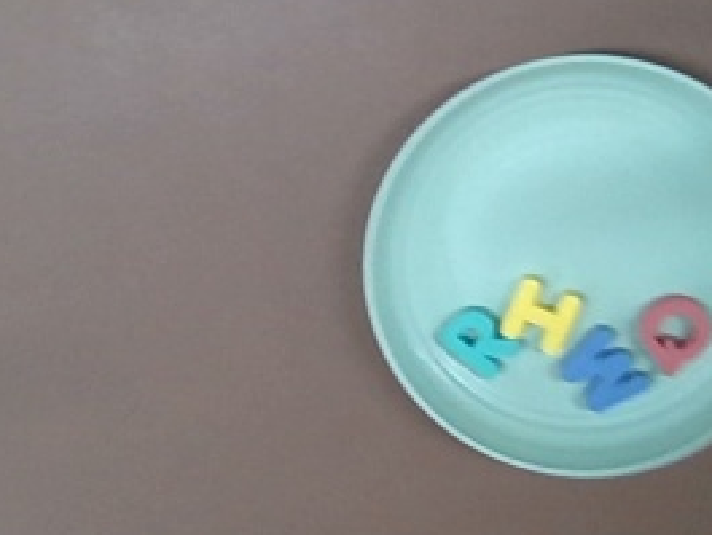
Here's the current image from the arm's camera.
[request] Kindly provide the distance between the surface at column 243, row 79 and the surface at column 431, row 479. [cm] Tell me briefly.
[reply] Estimated: 22.5 centimeters.
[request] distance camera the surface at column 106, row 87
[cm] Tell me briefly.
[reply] Depth: 51.4 centimeters.
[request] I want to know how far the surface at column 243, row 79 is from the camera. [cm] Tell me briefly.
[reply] Roughly 50.3 centimeters from the viewpoint.
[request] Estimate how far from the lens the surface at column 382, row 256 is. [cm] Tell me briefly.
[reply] Approximately 49.5 centimeters.
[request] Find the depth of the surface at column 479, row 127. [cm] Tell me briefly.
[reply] Around 48.2 centimeters.
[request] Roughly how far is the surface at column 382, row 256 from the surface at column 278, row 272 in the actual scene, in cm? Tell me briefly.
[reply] Roughly 6.1 centimeters.
